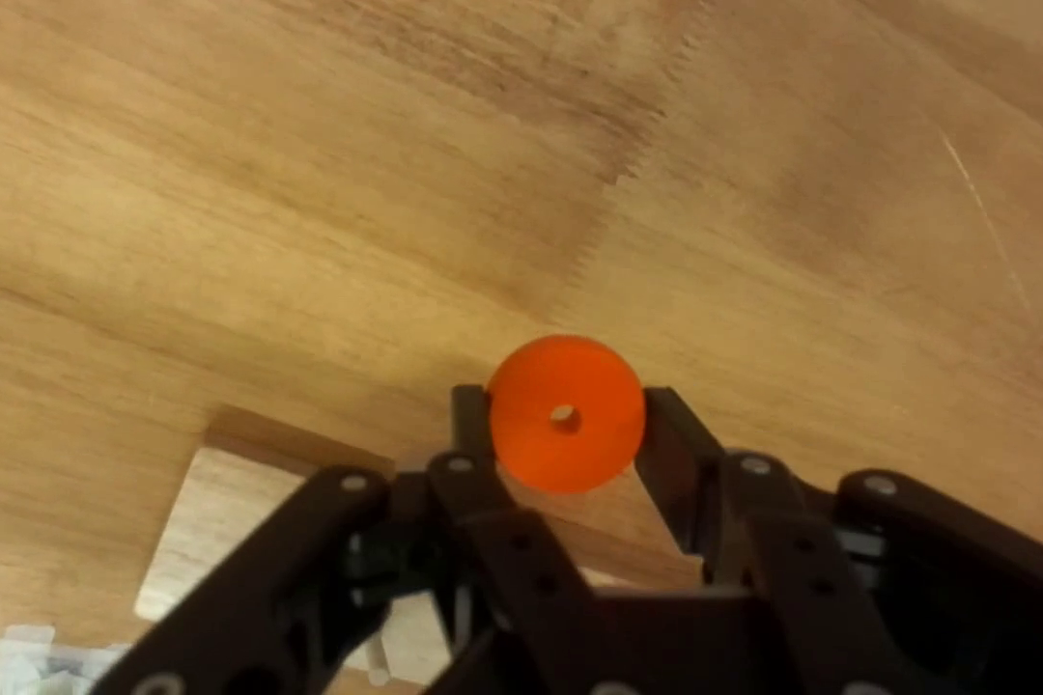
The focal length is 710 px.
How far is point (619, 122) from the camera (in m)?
0.20
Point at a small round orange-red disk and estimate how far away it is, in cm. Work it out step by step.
Position in the image: (566, 384)
Edges: (562, 335), (572, 493)
Size in pixels = sqrt((572 - 562)**2 + (493 - 335)**2) = 158 px
Actual size ~ 3.6 cm
Distance from the camera = focal length * actual size / size in pixels = 710 * 3.6 / 158 = 16.2 cm
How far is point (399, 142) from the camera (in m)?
0.19
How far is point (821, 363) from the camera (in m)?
0.23
